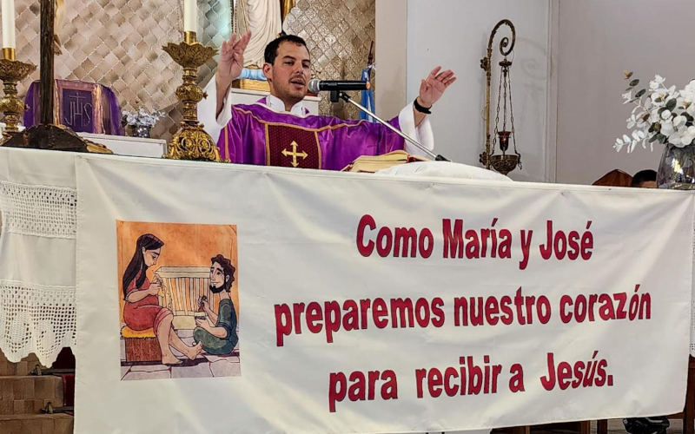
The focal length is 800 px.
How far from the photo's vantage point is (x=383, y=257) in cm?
237

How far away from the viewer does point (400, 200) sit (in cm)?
240

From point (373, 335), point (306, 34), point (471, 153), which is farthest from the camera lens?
point (306, 34)

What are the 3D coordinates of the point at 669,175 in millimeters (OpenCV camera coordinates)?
(1233, -158, 3057)

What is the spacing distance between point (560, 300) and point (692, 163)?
84cm

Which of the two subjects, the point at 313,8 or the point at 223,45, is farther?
the point at 313,8

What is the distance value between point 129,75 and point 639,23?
3.64 m

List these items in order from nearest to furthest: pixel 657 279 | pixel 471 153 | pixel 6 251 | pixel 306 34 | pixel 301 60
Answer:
pixel 6 251 → pixel 657 279 → pixel 301 60 → pixel 471 153 → pixel 306 34

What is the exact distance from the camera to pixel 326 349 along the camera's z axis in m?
2.29

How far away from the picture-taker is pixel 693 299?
2916 millimetres

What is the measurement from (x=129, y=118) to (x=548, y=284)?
3.85m

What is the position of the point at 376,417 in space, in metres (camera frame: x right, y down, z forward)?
(0.09, 0.59, 2.35)

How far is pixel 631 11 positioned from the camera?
5234 millimetres

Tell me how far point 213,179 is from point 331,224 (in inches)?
14.8

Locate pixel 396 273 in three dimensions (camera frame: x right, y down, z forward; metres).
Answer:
(0.15, 0.17, 2.40)

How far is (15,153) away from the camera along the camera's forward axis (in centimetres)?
199

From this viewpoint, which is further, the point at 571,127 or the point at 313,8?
the point at 313,8

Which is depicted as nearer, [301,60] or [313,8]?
[301,60]

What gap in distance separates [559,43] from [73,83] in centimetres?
340

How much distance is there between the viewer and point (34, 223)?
2.02m

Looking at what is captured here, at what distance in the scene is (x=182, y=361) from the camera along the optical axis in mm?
2096

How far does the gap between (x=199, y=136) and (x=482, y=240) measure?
941mm

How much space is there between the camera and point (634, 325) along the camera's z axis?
2771mm
